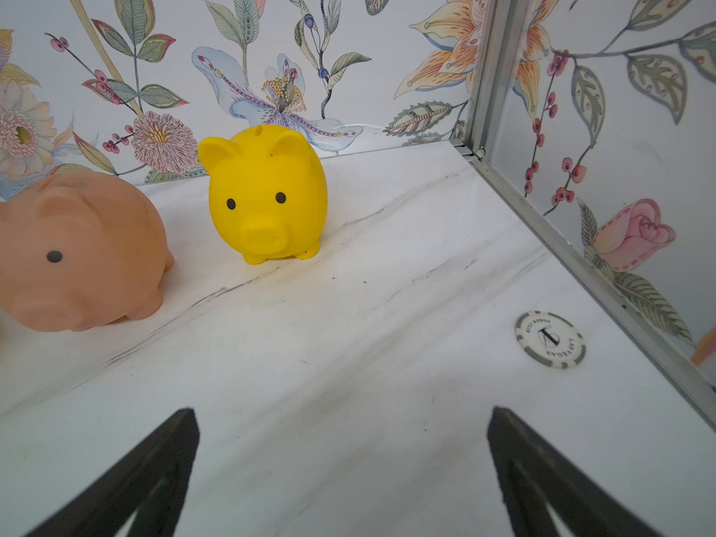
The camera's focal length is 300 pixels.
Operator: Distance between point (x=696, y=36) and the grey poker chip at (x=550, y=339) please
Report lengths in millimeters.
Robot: Approx. 226 mm
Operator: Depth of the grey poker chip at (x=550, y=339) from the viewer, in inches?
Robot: Approx. 8.4 in
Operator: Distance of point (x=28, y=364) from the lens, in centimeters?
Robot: Approx. 21.5 cm
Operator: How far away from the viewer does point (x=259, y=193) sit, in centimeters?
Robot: Approx. 21.1 cm
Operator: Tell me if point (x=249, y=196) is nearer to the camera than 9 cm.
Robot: No
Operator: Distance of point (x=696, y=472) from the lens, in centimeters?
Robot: Approx. 16.3 cm
